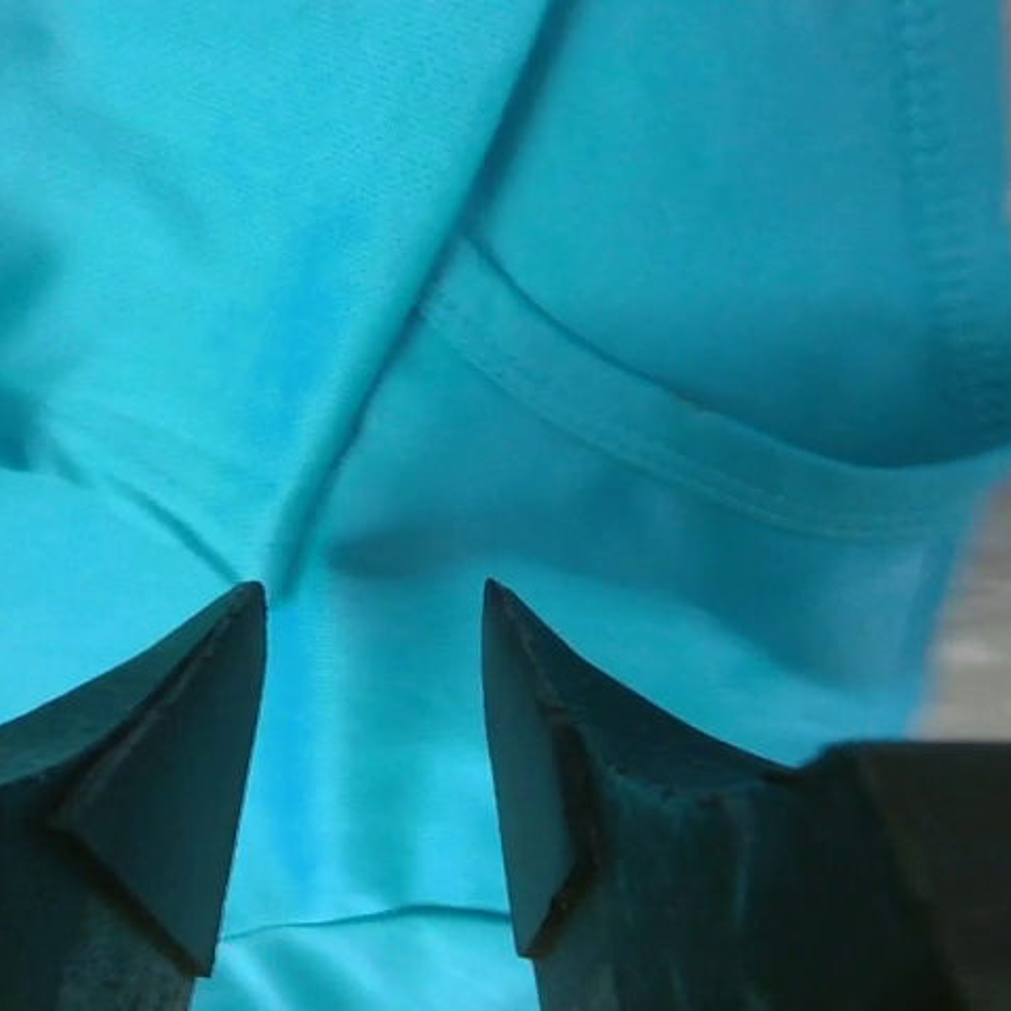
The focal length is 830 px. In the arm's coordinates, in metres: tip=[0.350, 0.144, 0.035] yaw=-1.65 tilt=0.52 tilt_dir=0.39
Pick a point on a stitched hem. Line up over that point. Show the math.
Stitched hem: at (700, 447)
Where the gripper would land: (399, 553)
Offset right in the picture ≈ 0.054 m
Offset up in the picture ≈ 0.028 m
Picture right, in the arm's axes = (cos(yaw), sin(yaw)) = (cos(-1.65), sin(-1.65)) = (-0.079, -0.997)
Picture up, in the arm's axes = (-sin(yaw), cos(yaw)) = (0.997, -0.079)
Move = offset right × picture right + offset up × picture up = 0.054 × (-0.079, -0.997) + 0.028 × (0.997, -0.079) = (0.024, -0.056) m
New position = tip + move = (0.350, 0.144) + (0.024, -0.056) = (0.374, 0.088) m
Length of the move = √(0.024² + (-0.056)²) = 0.061 m
Lined up before moving (within 0.02 m)? 0.061 ≥ 0.02, so no
